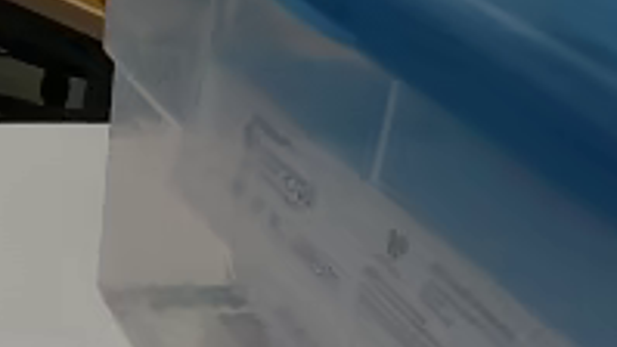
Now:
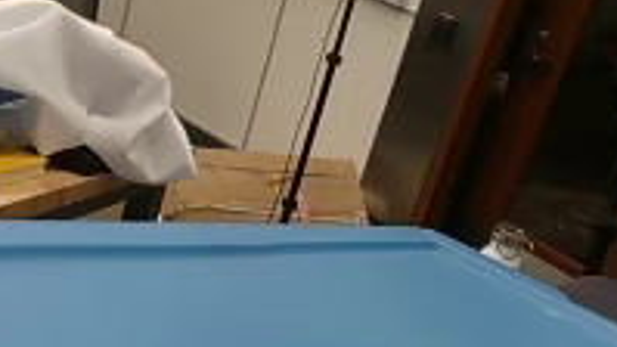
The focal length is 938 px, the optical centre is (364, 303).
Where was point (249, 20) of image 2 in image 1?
out of view
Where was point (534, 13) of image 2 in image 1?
out of view
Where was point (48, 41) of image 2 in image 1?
out of view
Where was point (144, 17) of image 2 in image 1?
out of view
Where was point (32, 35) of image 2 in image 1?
out of view
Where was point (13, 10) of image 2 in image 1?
out of view
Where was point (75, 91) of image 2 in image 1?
out of view
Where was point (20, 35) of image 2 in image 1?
out of view
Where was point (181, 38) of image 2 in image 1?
out of view
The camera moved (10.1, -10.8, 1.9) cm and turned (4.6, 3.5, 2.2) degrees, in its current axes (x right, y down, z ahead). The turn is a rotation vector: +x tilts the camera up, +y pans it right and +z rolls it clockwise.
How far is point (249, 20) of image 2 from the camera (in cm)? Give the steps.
In image 1: out of view, so can't triangulate
Depth ~ 409.3 cm
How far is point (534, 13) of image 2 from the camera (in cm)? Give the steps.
In image 1: out of view, so can't triangulate
Depth ~ 337.5 cm
